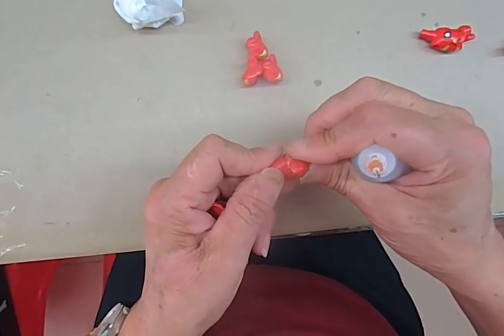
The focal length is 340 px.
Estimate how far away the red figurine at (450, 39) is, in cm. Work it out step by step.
Opposite edges: (418, 38), (474, 33)
Actual size ≈ 4.4 cm
Apparent size = sqrt((474 - 418)^2 + (38 - 33)^2) = 56 px
Distance from the camera = focal length * actual size / apparent size = 340 * 4.4 / 56 = 26.7 cm
